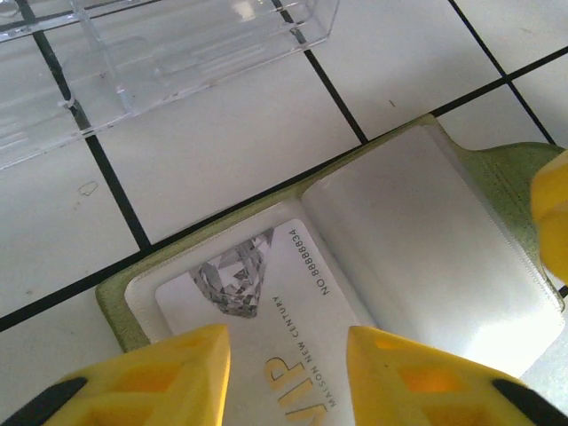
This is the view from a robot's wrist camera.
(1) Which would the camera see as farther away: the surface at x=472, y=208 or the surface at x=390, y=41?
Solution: the surface at x=390, y=41
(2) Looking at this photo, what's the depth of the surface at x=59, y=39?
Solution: approx. 13.3cm
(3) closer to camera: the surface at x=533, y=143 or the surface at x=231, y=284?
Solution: the surface at x=231, y=284
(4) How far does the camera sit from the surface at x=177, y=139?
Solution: approx. 13.4cm
